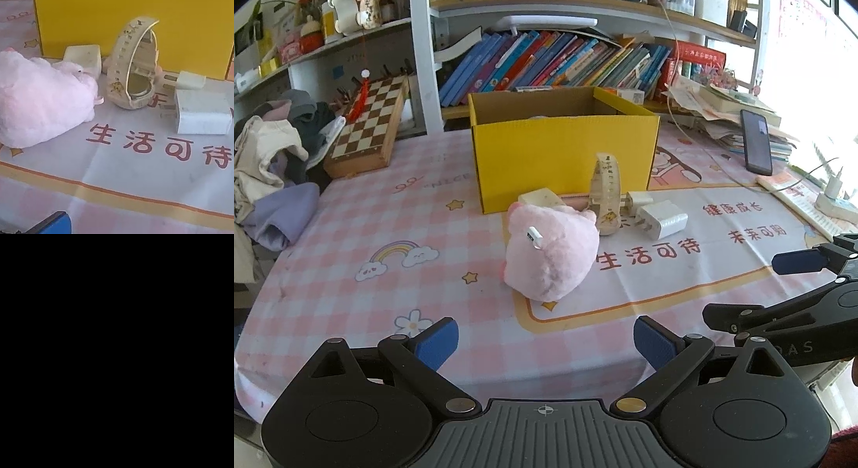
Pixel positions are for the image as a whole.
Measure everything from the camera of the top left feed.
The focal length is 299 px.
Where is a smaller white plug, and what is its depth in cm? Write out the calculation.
Pixel: (190, 80)
Edge pixels: (163, 79), (205, 80)
Span in the image = √((205 - 163)² + (80 - 79)²) = 42 px
Physical span ≈ 4.5 cm
Distance from the camera = focal length · physical span / span in the image = 299 · 4.5 / 42 = 32.0 cm
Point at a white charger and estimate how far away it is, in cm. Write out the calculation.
Pixel: (202, 112)
Edge pixels: (176, 112), (232, 112)
Span in the image = 232 - 176 = 56 px
Physical span ≈ 5.2 cm
Distance from the camera = focal length · physical span / span in the image = 299 · 5.2 / 56 = 27.8 cm
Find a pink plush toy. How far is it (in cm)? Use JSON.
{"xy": [38, 106], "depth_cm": 22.1}
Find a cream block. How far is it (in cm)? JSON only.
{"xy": [85, 56], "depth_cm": 31.5}
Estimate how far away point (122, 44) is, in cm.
25.1
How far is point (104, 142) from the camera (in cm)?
26.9
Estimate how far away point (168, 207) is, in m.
0.228
